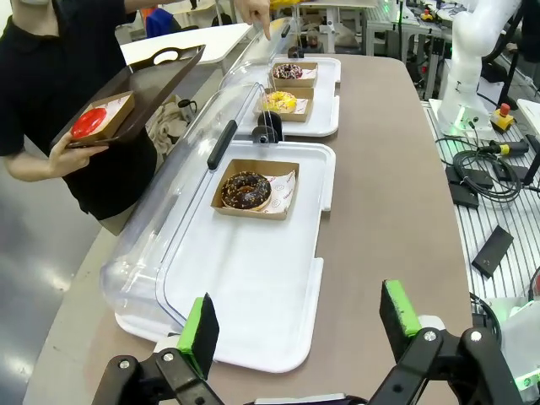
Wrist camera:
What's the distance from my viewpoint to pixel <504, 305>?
About 48.8 cm.
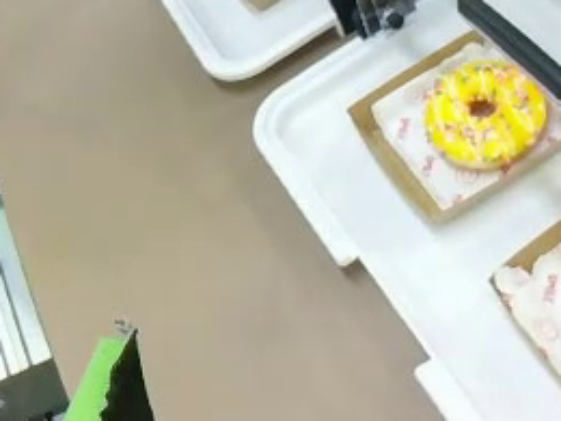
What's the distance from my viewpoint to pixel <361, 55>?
About 65.3 cm.
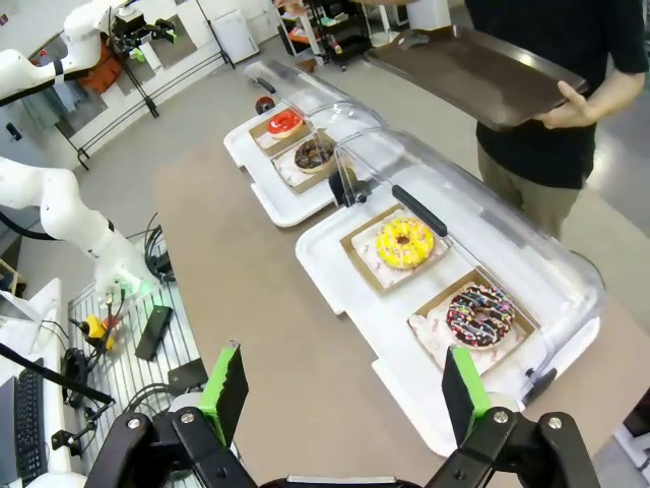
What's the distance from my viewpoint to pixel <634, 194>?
About 140.6 cm.
